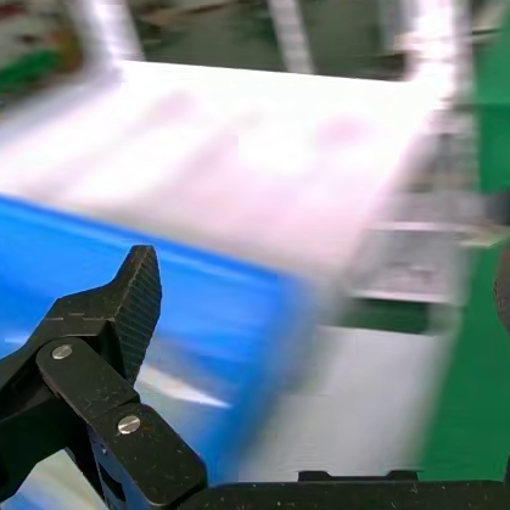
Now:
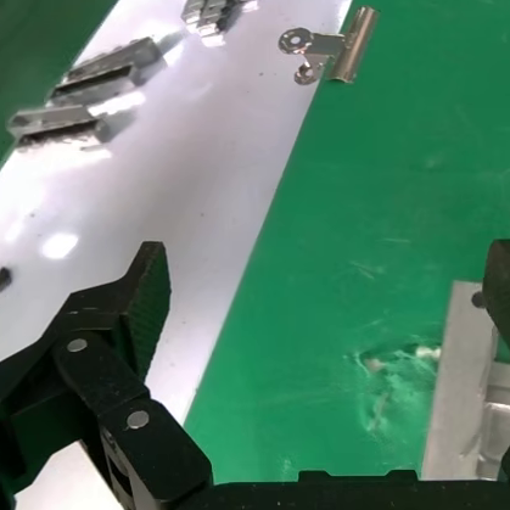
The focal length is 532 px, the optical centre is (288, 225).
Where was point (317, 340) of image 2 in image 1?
out of view
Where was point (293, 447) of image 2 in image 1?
out of view
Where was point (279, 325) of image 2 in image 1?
out of view
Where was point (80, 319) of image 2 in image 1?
on the gripper
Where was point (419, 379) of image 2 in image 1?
out of view
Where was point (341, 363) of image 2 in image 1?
out of view
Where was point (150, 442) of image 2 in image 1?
on the gripper
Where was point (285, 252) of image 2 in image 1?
out of view
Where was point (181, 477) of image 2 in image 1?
on the gripper
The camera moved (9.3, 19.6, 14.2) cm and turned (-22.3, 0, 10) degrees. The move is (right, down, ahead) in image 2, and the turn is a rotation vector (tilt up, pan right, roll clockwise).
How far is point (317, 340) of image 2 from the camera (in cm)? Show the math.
Same point in image 1: out of view, so can't triangulate
Depth by eye ~ 25.4 cm
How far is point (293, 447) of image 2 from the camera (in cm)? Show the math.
Same point in image 1: out of view, so can't triangulate
Depth by eye ~ 23.0 cm
